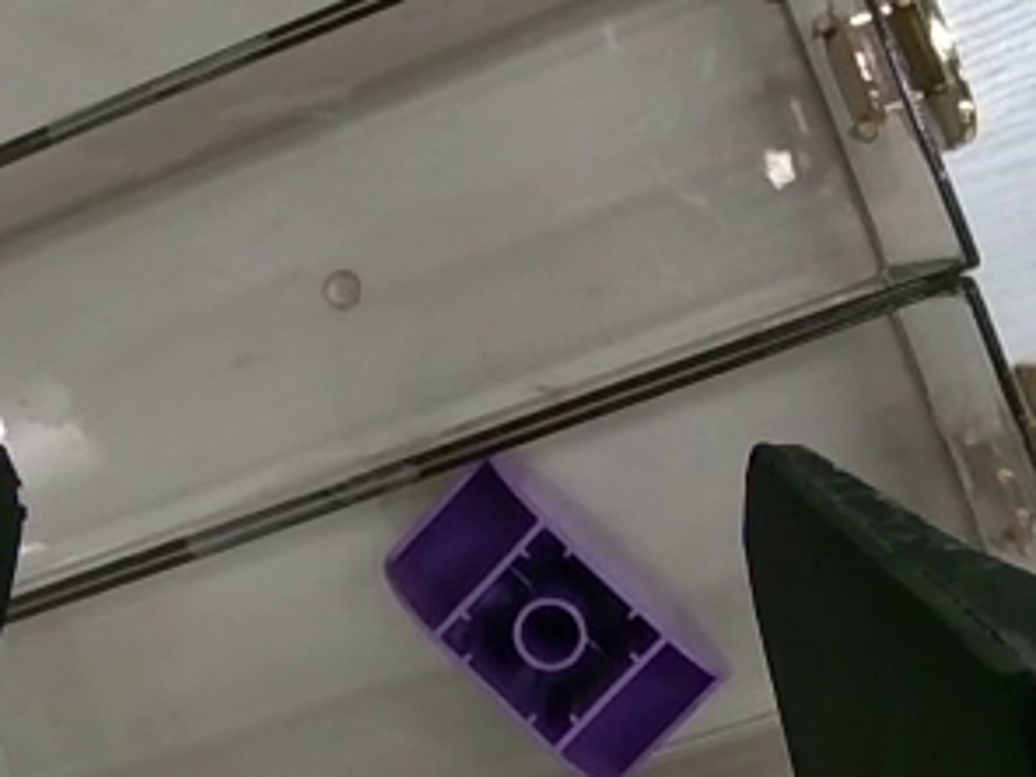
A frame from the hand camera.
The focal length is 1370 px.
the purple lego at (x=547, y=621) camera depth ... 261 millimetres.
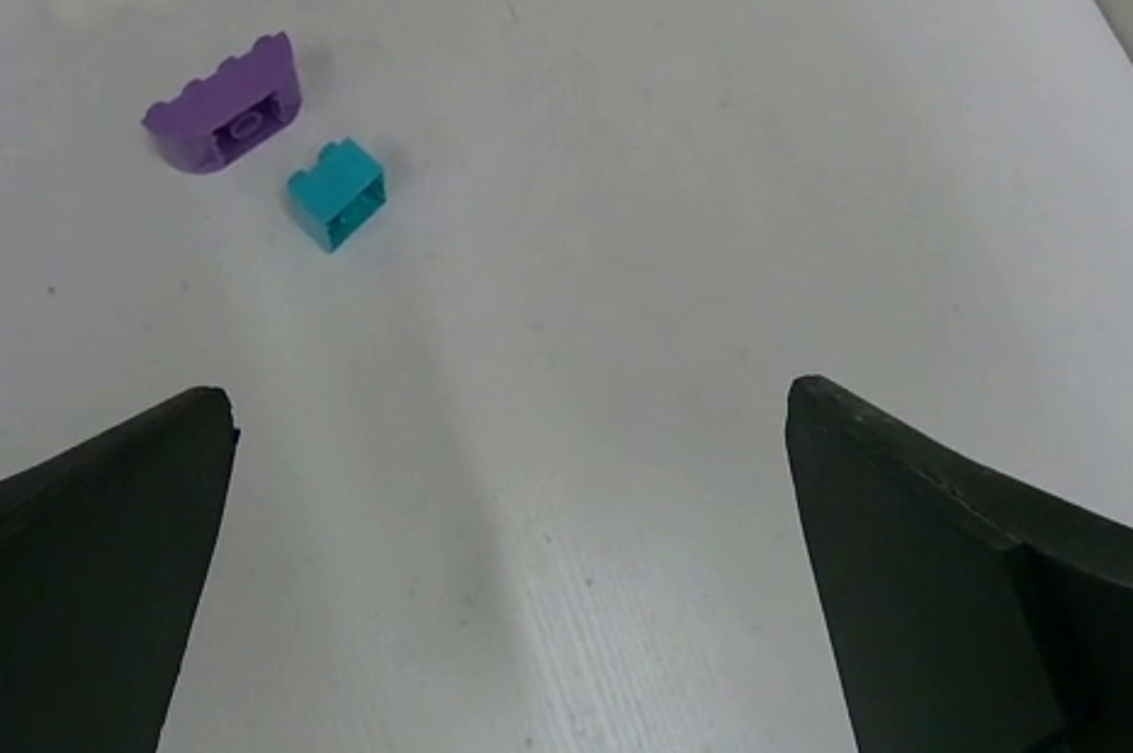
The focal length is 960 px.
the purple lego at (x=227, y=112) camera depth ... 354 millimetres.
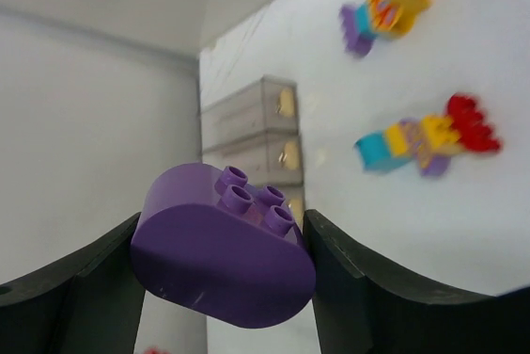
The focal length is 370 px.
the red lego at (x=477, y=138) camera depth ... 336 millimetres.
